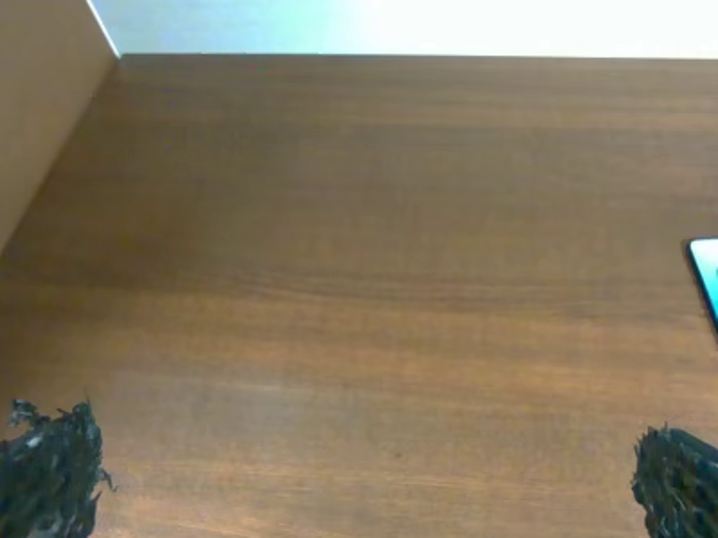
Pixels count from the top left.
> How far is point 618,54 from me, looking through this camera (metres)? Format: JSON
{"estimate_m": 0.789}
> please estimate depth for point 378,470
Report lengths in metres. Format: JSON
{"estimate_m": 0.511}
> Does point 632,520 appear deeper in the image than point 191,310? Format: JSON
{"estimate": false}
